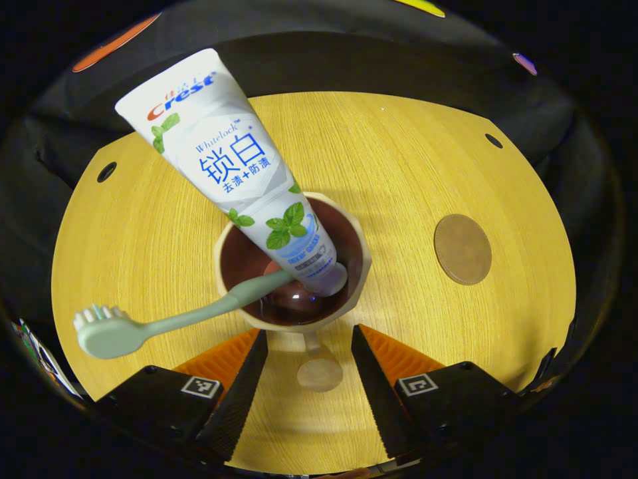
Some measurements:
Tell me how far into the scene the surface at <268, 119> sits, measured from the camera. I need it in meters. 0.280 m
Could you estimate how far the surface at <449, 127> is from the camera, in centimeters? 30.4 cm
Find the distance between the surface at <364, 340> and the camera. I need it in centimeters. 12.6 cm
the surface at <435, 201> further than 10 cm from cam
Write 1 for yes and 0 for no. 1
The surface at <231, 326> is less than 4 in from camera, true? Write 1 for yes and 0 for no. 0
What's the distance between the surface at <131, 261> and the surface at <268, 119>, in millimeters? 304 mm
